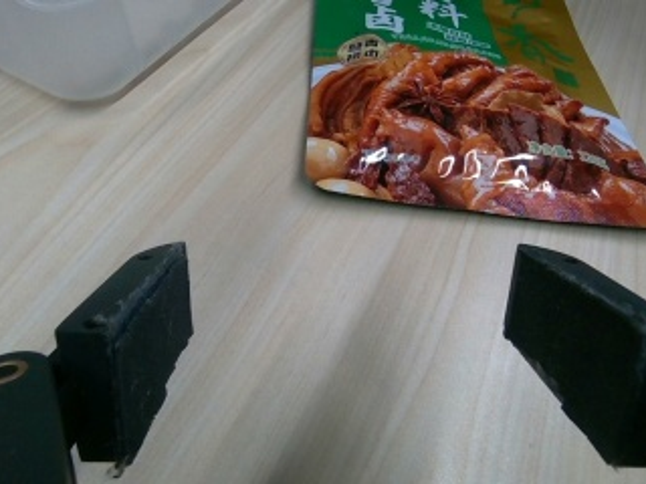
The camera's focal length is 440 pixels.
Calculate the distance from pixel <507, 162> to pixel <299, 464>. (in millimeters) 148 mm.
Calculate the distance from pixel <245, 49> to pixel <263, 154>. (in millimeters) 74 mm.
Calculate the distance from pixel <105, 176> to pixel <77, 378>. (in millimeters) 130 mm.
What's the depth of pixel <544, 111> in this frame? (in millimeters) 213 mm.
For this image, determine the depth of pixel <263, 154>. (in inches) 7.6 in.
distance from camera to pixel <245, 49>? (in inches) 9.0 in.
